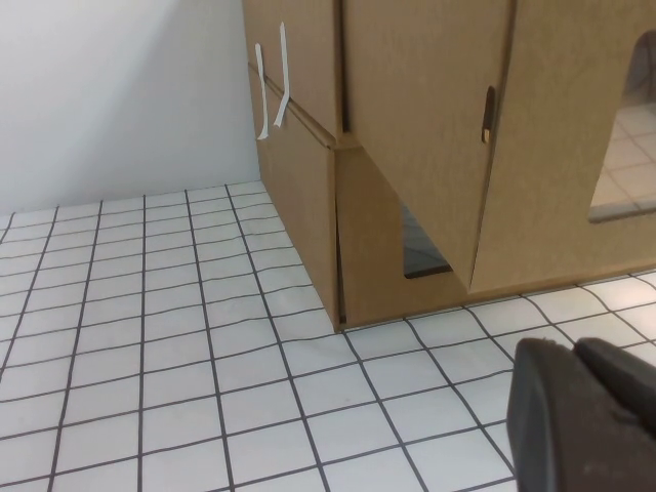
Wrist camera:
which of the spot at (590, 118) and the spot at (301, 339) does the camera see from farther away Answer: spot at (301, 339)
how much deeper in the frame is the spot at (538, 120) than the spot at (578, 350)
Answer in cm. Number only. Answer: 10.9
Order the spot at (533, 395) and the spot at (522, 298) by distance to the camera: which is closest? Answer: spot at (533, 395)
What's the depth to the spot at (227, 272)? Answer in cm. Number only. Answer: 54.2
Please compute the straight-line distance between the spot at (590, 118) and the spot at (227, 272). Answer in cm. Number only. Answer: 37.2
